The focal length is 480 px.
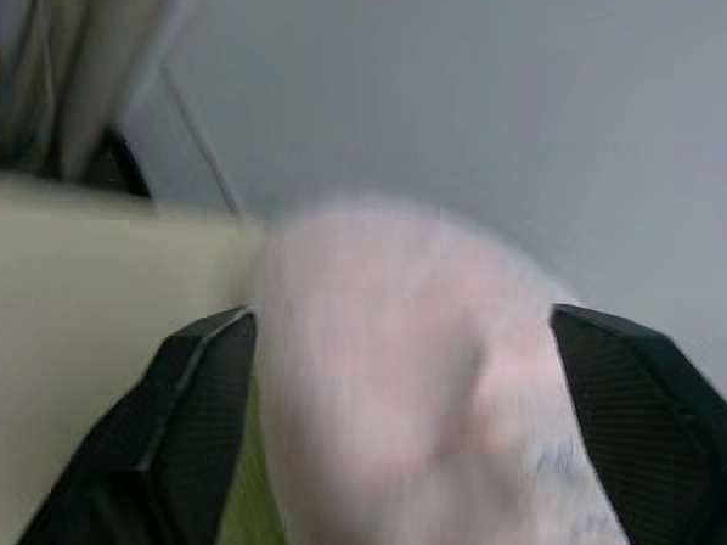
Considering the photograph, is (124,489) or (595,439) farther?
(595,439)

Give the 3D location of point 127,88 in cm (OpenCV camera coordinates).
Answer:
(-43.4, -33.9, 87.5)

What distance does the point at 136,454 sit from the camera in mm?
58

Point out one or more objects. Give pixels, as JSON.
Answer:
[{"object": "pink towel", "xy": [399, 389]}]

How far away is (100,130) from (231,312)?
3.116 ft

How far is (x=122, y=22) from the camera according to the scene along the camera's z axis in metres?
0.824

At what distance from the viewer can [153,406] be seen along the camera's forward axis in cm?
6.4

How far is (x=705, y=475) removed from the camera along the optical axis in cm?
6.0

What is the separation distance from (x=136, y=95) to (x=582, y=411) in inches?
38.79

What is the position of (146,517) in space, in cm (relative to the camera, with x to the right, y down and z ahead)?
(-2.7, 3.1, 5.9)

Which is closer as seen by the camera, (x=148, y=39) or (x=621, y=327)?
(x=621, y=327)

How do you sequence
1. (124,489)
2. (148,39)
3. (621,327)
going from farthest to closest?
(148,39) > (621,327) > (124,489)

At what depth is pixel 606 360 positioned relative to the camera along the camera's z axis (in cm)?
8.4

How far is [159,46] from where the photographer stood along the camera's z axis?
859mm

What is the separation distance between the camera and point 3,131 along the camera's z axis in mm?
877

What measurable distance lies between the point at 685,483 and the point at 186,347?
0.244 feet

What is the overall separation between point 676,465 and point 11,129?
110.8 centimetres

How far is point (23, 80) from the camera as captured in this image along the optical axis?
33.42 inches
